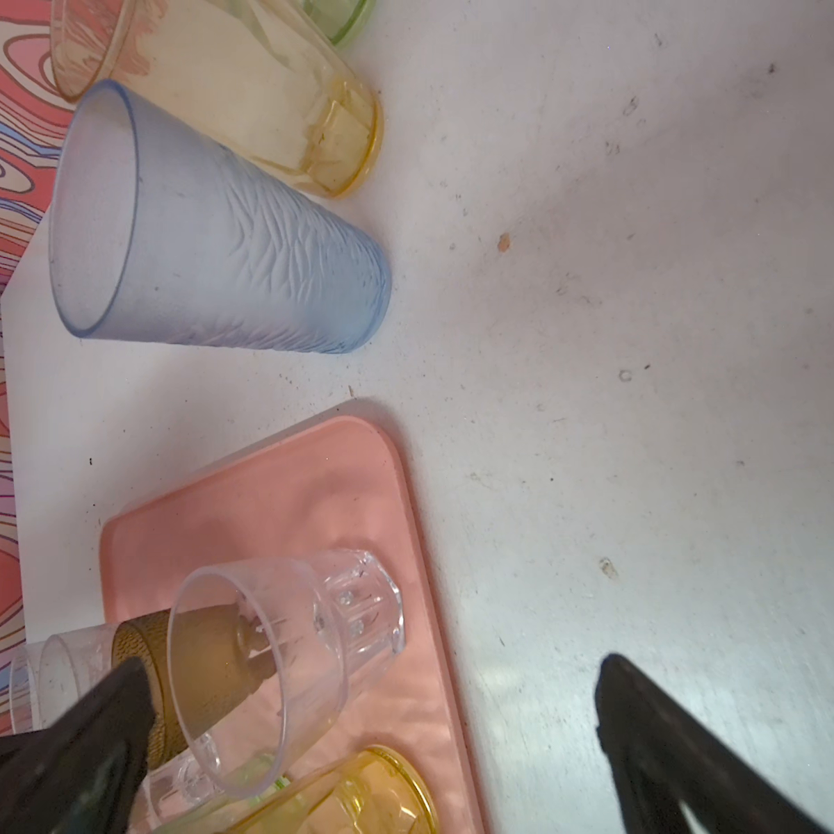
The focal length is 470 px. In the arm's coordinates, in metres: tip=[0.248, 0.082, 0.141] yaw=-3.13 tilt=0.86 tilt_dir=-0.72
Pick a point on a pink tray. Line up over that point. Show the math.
Pink tray: at (315, 493)
Spot straight below the gripper: (564, 560)
Error right in the image ≈ -0.145 m
Error up in the image ≈ 0.018 m
Image right, in the arm's axes = (cos(yaw), sin(yaw)) = (cos(-3.13), sin(-3.13)) = (-1.000, -0.012)
Image up, in the arm's axes = (-sin(yaw), cos(yaw)) = (0.012, -1.000)
Move = error right * image right + error up * image up = -0.145 * (-1.000, -0.012) + 0.018 * (0.012, -1.000) = (0.145, -0.016) m
Target = tip + move = (0.248, 0.082) + (0.145, -0.016) = (0.393, 0.066) m
Length of the move = sqrt(0.145^2 + (-0.016)^2) = 0.146 m
Lined up before moving (within 0.02 m)? 0.146 >= 0.02, so no
